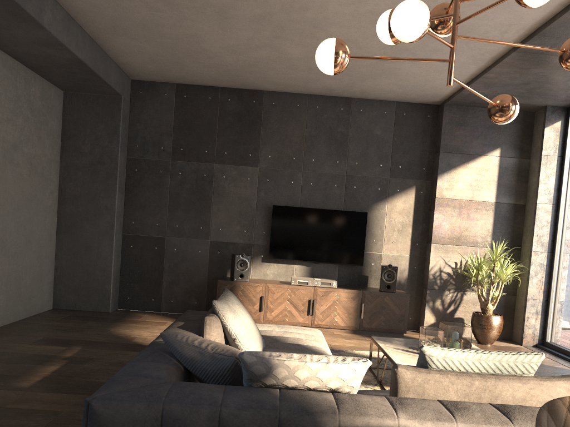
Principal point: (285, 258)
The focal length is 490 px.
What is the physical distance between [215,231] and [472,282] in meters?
3.38

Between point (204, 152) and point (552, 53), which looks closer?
point (552, 53)

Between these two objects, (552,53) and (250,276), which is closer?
(552,53)

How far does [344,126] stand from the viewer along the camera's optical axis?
6542 mm

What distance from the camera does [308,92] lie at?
6.45m

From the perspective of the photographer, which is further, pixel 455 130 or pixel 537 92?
pixel 455 130

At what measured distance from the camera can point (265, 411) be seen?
1745 millimetres

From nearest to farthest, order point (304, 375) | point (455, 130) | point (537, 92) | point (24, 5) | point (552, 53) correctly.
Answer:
point (304, 375), point (24, 5), point (552, 53), point (537, 92), point (455, 130)

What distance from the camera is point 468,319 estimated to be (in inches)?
257

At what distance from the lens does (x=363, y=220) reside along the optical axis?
6531mm

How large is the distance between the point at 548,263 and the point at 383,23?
4.58 m

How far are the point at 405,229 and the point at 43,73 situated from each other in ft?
15.6

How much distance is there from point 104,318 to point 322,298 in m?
2.67

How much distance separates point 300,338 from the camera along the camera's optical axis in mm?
3906

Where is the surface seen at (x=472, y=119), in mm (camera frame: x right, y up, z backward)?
(2428, 1807, -6373)

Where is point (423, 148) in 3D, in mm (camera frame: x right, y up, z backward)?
(1858, 1471, -6578)

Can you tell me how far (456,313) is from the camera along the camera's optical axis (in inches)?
256

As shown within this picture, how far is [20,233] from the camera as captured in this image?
5.38 meters

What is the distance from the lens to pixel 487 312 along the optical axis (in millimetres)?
6088

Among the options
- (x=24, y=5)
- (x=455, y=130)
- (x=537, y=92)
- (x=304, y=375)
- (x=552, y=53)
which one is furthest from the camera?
(x=455, y=130)

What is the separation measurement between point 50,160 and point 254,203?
2544 mm

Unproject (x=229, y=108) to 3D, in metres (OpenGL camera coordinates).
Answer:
(-0.73, 1.98, -6.50)

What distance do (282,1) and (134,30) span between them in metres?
1.68
